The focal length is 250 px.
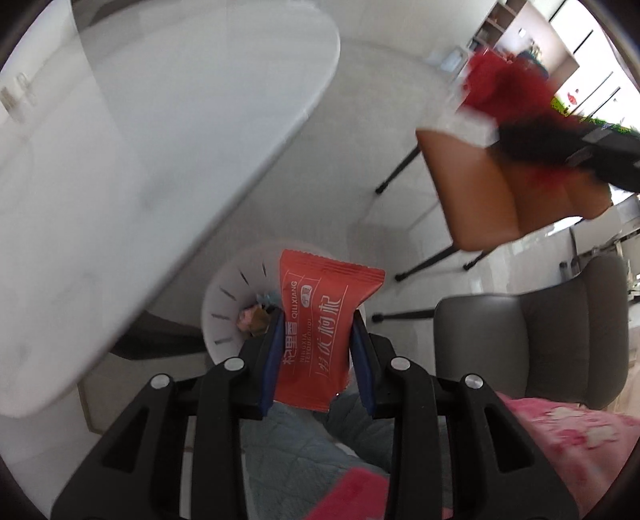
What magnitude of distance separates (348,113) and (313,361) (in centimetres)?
147.1

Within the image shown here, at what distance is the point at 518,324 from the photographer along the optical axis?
546mm

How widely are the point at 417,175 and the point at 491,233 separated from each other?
0.712 meters

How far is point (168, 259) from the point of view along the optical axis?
0.145 meters

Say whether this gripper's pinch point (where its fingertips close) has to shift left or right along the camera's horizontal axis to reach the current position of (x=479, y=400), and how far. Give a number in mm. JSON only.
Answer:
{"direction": "right", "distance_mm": 50}

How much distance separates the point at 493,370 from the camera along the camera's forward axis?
486 mm

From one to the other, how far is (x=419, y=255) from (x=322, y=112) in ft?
3.060

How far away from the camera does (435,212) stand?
115.7cm

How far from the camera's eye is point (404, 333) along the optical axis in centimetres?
95.2

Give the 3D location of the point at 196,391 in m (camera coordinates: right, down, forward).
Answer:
(-0.040, 0.043, 0.068)

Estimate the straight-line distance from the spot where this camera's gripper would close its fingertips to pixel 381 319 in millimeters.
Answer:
863

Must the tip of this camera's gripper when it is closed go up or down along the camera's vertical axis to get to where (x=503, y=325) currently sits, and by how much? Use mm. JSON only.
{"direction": "down", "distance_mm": 143}

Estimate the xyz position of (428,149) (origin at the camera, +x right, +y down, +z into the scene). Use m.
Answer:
(0.357, -0.357, 0.661)

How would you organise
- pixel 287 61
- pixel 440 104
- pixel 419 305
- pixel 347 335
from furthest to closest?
1. pixel 440 104
2. pixel 419 305
3. pixel 287 61
4. pixel 347 335

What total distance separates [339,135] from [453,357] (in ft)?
3.744

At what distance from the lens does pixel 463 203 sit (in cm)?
61.2

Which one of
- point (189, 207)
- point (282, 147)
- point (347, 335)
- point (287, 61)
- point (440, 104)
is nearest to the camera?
point (347, 335)

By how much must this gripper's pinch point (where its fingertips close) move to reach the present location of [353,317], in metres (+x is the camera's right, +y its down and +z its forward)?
(0.017, -0.010, -0.023)

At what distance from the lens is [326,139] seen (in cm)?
114.7

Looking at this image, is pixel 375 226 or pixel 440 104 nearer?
pixel 375 226

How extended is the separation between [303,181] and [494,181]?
2.602 feet

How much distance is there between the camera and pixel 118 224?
14.3 centimetres

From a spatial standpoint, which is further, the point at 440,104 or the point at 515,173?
the point at 440,104

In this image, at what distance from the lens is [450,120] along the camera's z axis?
150.6 centimetres

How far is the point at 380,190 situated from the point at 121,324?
111.3 centimetres

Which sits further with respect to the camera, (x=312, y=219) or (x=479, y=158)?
(x=312, y=219)

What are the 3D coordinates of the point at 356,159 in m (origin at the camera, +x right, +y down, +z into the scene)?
(0.206, -0.517, 1.147)
